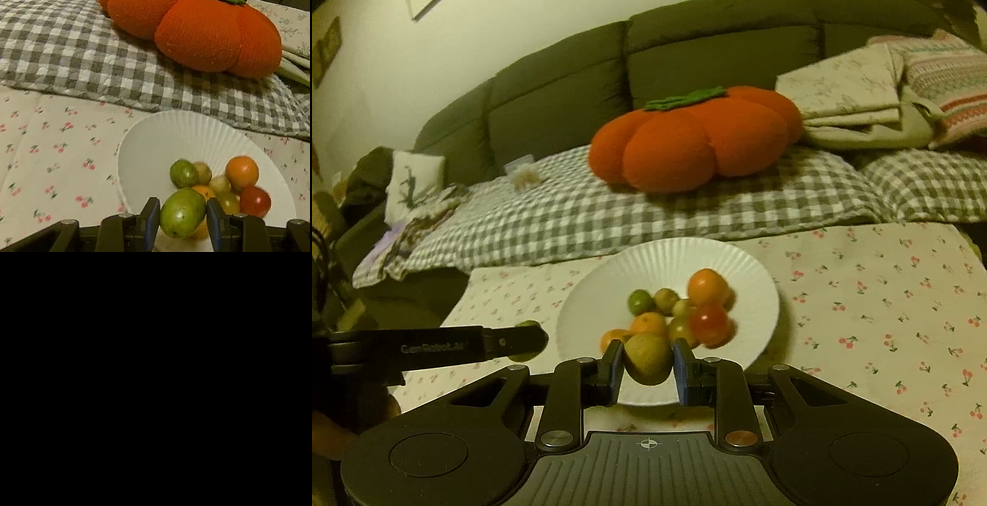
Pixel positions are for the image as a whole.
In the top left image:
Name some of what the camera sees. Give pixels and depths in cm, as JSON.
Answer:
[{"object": "green fruit", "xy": [183, 217], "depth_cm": 14.3}, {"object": "white plate", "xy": [152, 145], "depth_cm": 28.5}]

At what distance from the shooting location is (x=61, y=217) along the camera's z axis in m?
0.23

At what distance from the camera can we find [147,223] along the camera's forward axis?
11.7 centimetres

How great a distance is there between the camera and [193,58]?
1.195ft

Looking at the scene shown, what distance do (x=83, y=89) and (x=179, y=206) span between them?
0.823ft

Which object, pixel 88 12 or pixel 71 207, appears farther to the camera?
pixel 88 12

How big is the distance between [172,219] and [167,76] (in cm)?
27.6

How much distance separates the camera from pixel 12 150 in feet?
0.86

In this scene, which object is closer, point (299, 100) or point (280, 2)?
point (299, 100)

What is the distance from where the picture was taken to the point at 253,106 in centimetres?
42.2

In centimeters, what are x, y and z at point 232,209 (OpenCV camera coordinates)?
(8.2, 8.7, 25.9)

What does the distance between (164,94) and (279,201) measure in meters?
0.21

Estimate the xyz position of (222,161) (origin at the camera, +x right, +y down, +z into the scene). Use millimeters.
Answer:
(85, 45, 322)

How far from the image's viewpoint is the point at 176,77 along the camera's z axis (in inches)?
15.56

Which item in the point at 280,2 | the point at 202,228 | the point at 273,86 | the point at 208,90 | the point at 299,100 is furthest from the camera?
the point at 280,2

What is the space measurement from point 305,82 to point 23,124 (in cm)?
61.3

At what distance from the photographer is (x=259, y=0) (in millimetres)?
693

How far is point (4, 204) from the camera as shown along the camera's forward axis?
215mm
